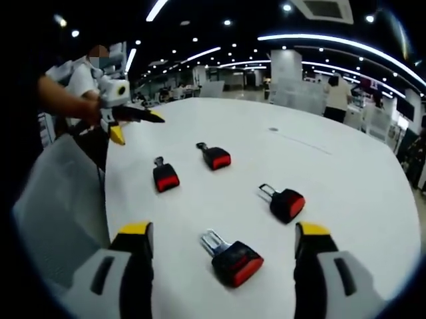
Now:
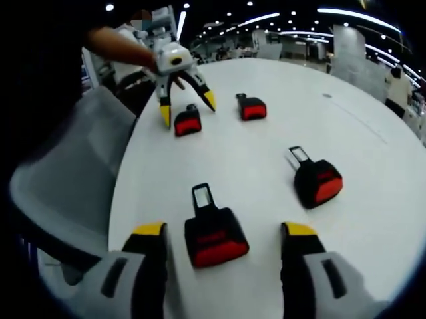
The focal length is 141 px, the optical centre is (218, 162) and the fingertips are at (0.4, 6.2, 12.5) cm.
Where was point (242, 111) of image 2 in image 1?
[211, 162]
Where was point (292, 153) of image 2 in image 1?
[262, 190]
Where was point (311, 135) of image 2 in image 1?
[270, 171]
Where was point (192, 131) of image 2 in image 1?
[172, 186]
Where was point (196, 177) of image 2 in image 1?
[194, 226]
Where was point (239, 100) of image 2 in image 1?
[204, 151]
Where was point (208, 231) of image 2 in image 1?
[233, 260]
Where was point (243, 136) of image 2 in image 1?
[216, 184]
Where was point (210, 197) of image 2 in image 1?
[219, 239]
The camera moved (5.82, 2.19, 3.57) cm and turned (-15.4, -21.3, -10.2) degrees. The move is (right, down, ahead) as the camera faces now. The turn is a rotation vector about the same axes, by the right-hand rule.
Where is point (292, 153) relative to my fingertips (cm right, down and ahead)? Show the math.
In image 1: (262, 190)
Lens distortion: too large to triangulate
Depth ≈ 16.6 cm
Right of the camera ≈ 9.8 cm
Down from the camera ≈ -1.3 cm
Offset = (right, down, depth) - fingertips = (9.8, -1.3, 16.6) - (0.4, 6.2, 12.5) = (9.4, -7.5, 4.1) cm
Between the fingers? no
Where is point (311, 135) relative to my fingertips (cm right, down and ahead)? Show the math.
In image 1: (270, 171)
Lens distortion: too large to triangulate
Depth ≈ 19.9 cm
Right of the camera ≈ 15.9 cm
Down from the camera ≈ -4.6 cm
Offset = (right, down, depth) - fingertips = (15.9, -4.6, 19.9) - (0.4, 6.2, 12.5) = (15.5, -10.8, 7.4) cm
Between the fingers? no
